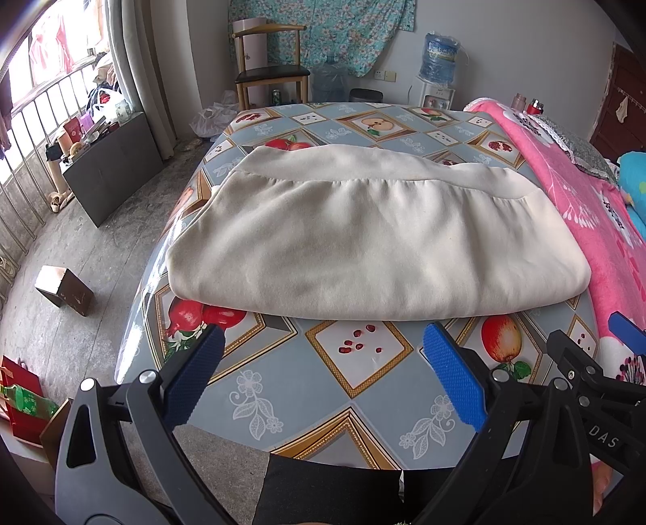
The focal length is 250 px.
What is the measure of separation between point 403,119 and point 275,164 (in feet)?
1.20

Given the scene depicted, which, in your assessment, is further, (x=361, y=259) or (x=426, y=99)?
(x=426, y=99)

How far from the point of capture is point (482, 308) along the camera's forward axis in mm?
184

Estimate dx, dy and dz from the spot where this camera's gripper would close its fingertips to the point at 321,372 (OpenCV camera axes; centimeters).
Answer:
(-0.2, 5.8, 5.2)

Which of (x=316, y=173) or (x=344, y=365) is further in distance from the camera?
(x=316, y=173)

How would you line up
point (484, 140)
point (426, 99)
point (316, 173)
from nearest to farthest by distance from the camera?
point (316, 173) < point (484, 140) < point (426, 99)

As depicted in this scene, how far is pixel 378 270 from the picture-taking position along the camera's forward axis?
0.21m

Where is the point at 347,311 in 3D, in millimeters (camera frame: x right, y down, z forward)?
(18, 42, 189)

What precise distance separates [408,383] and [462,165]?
323 mm

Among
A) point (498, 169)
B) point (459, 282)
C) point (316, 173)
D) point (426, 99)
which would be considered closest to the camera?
point (459, 282)

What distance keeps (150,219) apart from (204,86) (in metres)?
0.95

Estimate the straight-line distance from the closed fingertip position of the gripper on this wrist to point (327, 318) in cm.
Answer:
6.5

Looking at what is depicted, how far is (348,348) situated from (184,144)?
68.68 inches

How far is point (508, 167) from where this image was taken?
14.66 inches

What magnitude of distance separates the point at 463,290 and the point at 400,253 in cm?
7.0

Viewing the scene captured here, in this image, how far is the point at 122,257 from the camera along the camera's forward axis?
2.691 ft

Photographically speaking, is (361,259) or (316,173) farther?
(316,173)

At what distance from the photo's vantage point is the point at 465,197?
0.866 ft

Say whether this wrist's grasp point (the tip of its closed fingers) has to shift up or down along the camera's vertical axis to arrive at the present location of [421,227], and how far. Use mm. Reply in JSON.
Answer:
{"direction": "up", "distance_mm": 64}

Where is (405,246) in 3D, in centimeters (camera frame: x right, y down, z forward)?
(7.8, -1.0, 23.3)

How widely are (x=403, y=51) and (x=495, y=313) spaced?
78.72 inches

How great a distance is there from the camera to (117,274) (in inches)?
30.28

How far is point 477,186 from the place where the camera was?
29.2 cm

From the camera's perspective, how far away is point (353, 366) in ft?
0.61

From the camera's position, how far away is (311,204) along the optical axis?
260 mm

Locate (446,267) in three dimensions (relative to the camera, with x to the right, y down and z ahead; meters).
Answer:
(0.108, 0.010, 0.202)

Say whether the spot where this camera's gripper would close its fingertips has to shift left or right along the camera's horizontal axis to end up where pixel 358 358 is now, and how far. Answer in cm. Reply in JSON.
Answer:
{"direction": "right", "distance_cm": 2.7}
